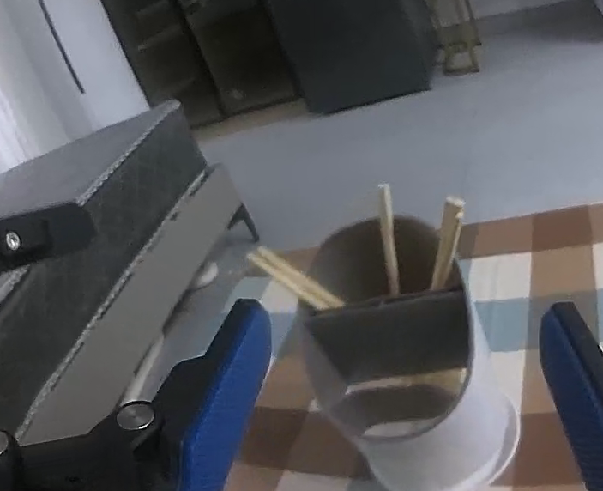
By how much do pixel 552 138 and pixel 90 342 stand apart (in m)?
1.21

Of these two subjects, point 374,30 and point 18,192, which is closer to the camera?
point 18,192

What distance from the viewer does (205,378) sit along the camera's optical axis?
0.10m

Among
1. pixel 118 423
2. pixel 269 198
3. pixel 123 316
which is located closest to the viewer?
pixel 118 423

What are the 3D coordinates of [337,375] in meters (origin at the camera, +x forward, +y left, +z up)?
(0.344, -0.022, -0.086)

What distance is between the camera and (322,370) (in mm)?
338

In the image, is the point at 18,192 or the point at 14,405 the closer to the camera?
the point at 14,405

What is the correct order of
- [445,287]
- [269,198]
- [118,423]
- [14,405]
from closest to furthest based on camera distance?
[118,423] < [445,287] < [14,405] < [269,198]

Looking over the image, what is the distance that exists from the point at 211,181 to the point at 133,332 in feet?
1.47

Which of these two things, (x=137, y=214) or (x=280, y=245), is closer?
(x=137, y=214)

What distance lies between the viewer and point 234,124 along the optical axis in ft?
7.50

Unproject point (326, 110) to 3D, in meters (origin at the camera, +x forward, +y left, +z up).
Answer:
(2.011, -0.091, 0.522)

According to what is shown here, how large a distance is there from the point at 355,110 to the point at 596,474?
6.435 feet

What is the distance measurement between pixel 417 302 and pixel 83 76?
258.3 centimetres

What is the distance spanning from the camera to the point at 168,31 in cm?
211.9

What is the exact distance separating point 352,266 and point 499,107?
4.560 feet

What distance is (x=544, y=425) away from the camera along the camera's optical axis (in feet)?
1.14

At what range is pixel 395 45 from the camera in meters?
1.77

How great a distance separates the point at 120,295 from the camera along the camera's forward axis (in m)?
1.02

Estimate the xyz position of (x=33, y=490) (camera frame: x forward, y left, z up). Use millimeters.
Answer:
(78, 49, -44)

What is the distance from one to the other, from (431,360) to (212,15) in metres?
2.01

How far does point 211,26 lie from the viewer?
2039 millimetres

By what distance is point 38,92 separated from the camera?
2.56 meters
